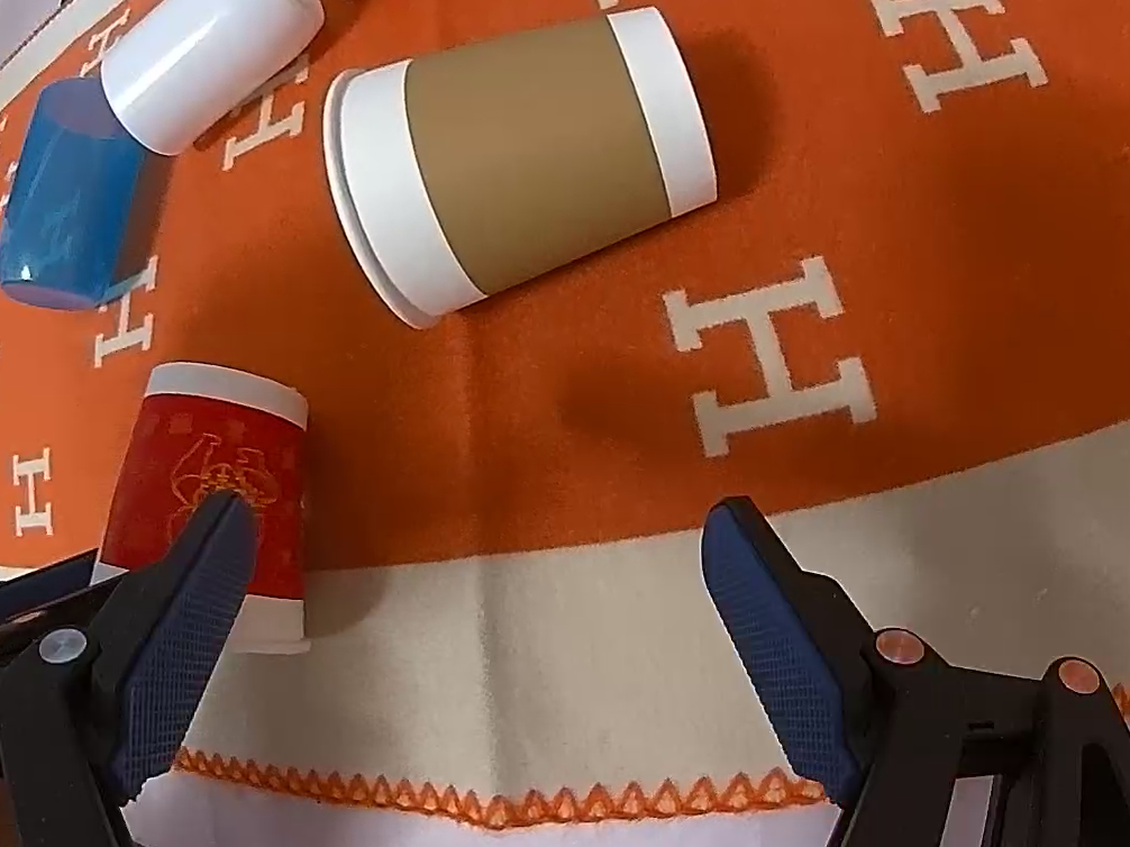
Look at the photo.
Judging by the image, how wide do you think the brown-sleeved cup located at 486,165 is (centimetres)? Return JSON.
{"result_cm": 6.0}
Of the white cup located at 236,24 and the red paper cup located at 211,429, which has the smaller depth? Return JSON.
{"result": "red paper cup"}
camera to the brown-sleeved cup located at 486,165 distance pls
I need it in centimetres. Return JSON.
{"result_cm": 15.4}
